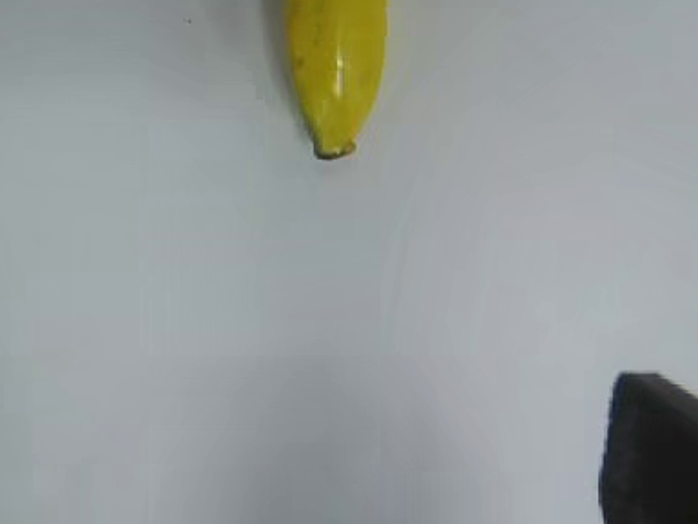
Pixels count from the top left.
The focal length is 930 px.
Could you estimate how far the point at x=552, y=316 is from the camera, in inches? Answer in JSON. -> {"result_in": 13.1}
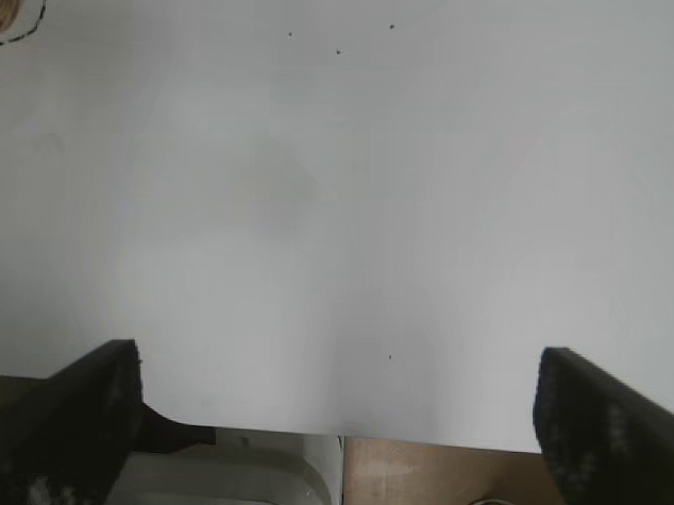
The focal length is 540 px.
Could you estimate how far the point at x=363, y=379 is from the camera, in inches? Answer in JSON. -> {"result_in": 13.7}
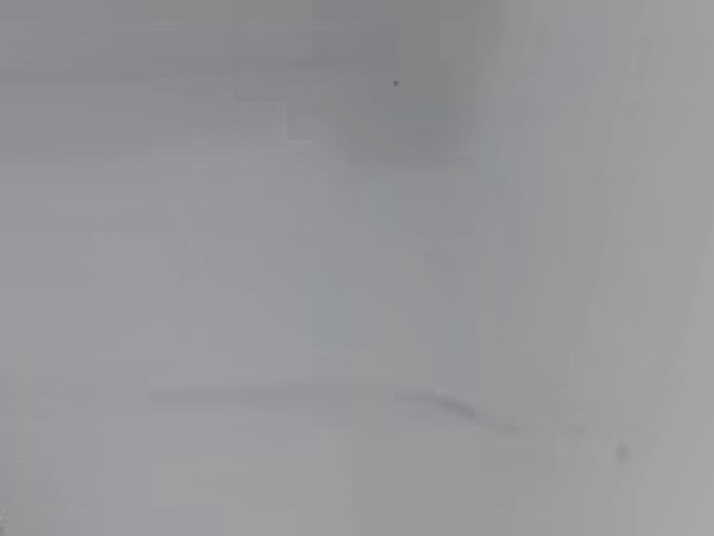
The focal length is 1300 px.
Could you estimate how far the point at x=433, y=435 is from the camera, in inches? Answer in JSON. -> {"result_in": 10.7}
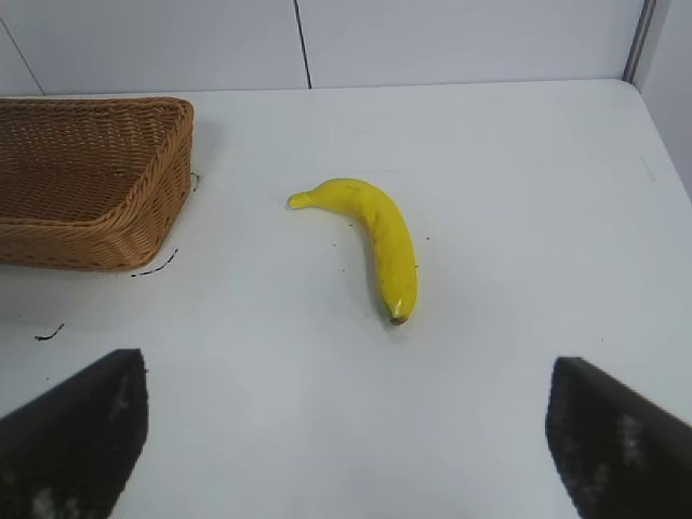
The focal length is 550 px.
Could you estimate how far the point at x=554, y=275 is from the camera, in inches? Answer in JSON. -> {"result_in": 17.6}
